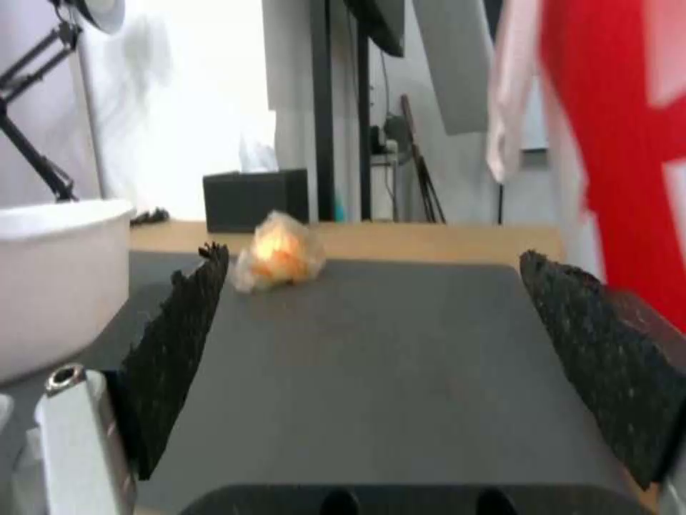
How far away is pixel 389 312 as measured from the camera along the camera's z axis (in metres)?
0.390

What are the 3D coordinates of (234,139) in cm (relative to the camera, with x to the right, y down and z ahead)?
(-27.6, -21.7, 86.4)

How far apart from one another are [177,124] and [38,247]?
27.44 inches

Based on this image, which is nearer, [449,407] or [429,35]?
[449,407]

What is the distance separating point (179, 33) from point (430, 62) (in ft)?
4.311

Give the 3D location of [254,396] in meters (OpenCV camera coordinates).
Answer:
(-0.074, 0.086, 0.283)

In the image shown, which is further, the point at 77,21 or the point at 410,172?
the point at 410,172

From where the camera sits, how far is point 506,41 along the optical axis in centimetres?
21.5

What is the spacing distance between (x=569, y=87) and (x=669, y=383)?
0.169m

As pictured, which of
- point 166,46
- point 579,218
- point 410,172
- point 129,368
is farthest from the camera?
point 410,172

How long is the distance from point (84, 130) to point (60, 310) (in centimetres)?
83.4

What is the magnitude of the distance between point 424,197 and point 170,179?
2243 mm

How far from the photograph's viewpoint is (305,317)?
0.394 meters

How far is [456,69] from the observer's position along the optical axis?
65.00 inches

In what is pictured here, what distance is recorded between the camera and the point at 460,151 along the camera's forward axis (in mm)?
2839

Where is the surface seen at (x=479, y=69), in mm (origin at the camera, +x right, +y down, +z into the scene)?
(584, -609, 1511)

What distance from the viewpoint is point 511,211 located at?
8.956ft

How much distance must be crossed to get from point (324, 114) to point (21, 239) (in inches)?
28.67

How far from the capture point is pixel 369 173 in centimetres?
150.7

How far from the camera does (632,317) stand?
0.268ft

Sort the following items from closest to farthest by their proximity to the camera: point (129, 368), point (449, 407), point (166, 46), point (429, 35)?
1. point (129, 368)
2. point (449, 407)
3. point (166, 46)
4. point (429, 35)

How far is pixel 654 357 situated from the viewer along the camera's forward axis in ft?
0.241
